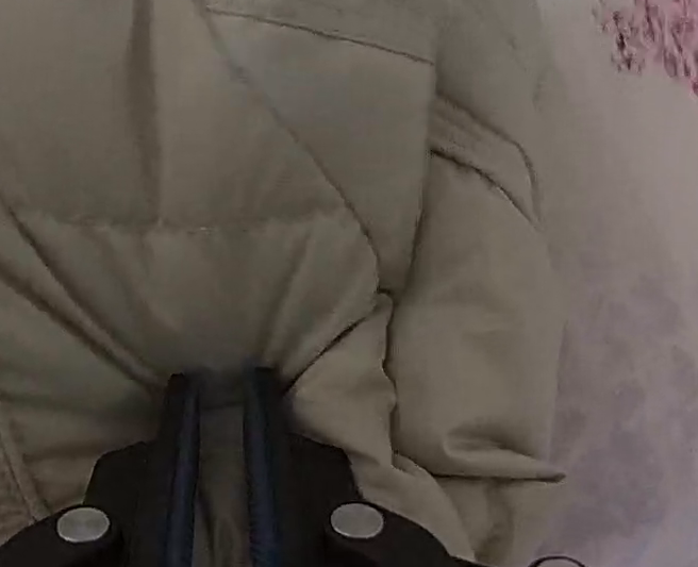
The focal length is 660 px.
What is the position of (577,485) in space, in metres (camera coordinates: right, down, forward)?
(0.046, 0.040, 0.121)

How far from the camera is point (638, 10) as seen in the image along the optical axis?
170mm

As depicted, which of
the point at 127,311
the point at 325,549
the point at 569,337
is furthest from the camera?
the point at 569,337

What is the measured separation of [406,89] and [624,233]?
70mm

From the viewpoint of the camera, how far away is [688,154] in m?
0.147

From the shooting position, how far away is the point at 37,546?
0.068m

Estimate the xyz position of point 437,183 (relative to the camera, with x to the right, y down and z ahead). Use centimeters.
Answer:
(1.6, -1.7, 11.2)

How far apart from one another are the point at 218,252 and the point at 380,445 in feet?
0.131

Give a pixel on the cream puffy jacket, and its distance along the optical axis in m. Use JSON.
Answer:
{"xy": [39, 100], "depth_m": 0.089}

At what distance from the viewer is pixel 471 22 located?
10.7 centimetres

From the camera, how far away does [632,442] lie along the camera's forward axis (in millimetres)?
122

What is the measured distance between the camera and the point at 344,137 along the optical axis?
102mm

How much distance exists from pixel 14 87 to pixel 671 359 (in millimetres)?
134

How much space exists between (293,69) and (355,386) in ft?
0.168

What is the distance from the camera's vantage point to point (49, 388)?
0.095 metres

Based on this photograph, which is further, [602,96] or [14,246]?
[602,96]

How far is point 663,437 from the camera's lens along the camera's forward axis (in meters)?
0.120

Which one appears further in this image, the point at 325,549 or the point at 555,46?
the point at 555,46
